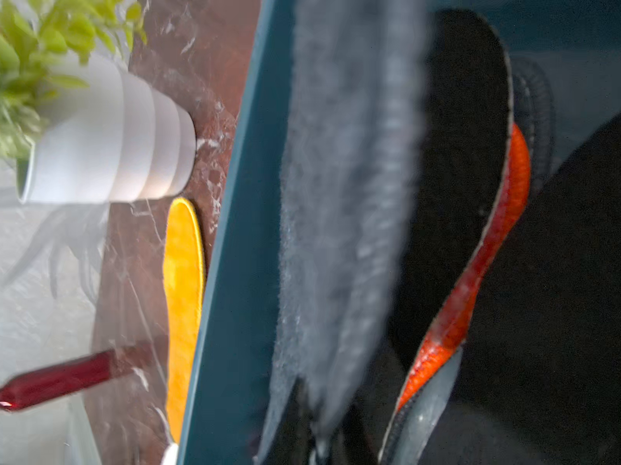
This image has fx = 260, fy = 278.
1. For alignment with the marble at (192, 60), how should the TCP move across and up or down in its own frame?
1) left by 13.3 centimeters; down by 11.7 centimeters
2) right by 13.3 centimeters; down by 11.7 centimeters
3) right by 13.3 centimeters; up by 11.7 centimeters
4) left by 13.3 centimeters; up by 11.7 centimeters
4
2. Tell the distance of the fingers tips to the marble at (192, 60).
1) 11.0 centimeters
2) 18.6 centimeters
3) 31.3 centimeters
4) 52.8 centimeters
3
